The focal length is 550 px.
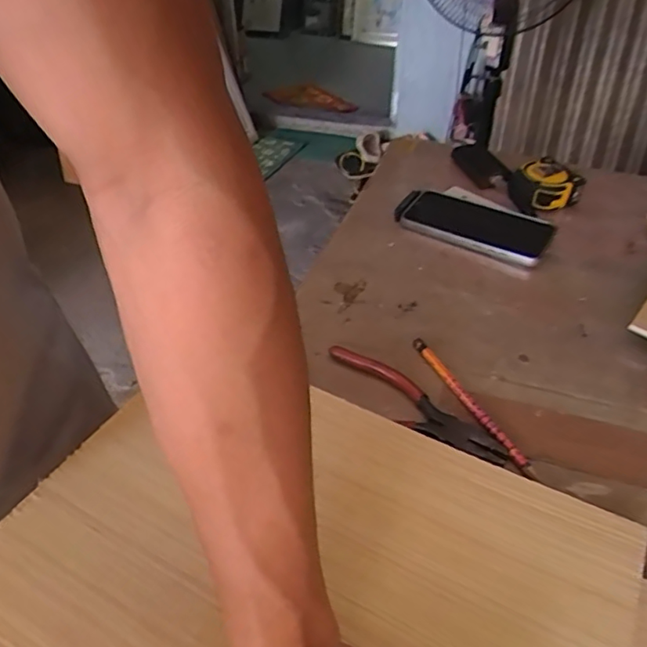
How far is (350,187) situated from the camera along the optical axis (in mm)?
2455

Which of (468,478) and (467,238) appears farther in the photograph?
(467,238)

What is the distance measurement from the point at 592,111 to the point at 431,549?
1654mm

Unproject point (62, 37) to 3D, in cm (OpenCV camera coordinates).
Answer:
(-6.9, -7.5, 14.6)

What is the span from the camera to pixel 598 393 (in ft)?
1.45

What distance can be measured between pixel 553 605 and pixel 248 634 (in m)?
0.18

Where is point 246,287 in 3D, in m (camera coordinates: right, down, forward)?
(-0.027, -0.013, 0.194)

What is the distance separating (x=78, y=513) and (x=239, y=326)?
24.0 centimetres

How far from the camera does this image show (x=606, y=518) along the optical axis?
353mm

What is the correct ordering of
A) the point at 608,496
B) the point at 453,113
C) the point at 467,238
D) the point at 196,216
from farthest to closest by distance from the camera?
1. the point at 453,113
2. the point at 467,238
3. the point at 608,496
4. the point at 196,216

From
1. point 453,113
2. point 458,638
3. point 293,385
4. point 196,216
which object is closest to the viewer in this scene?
point 196,216

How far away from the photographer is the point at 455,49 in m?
2.31

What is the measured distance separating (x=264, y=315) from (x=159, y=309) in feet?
0.13

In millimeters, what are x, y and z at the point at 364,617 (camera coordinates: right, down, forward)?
(23, 166, 313)

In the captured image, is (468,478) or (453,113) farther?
(453,113)

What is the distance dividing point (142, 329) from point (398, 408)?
0.28 metres

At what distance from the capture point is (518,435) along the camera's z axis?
421 millimetres

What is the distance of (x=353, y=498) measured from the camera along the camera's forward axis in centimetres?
36.7

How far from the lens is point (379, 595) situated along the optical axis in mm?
322

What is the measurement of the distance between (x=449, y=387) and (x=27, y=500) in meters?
0.31

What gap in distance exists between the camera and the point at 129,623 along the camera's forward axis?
0.31 m

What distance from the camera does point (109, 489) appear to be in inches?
14.60

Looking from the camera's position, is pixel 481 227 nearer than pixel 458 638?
No
